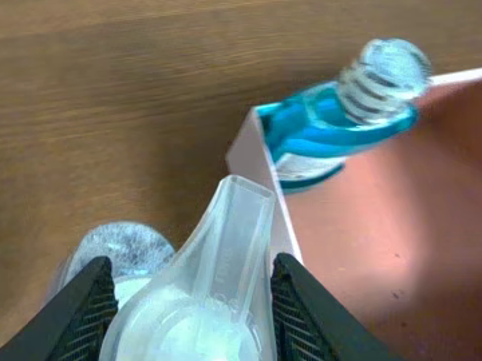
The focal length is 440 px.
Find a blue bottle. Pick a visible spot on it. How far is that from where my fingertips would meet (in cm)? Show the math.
Where the fingertips would meet: at (191, 277), depth ≈ 9.5 cm
Blue bottle: at (354, 110), depth ≈ 20.8 cm
Ahead = object depth - fingertip depth = 20.8 - 9.5 = 11.3 cm
Right of the fingertips ≈ 7.7 cm
Down from the fingertips ≈ -4.0 cm
Straight-line distance = sqrt(ahead^2 + right^2 + down^2) = sqrt(11.3^2 + 7.7^2 + (-4.0)^2) = 14.2 cm
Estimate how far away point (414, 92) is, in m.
0.186
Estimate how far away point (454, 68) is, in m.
0.416
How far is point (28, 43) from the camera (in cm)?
37.7
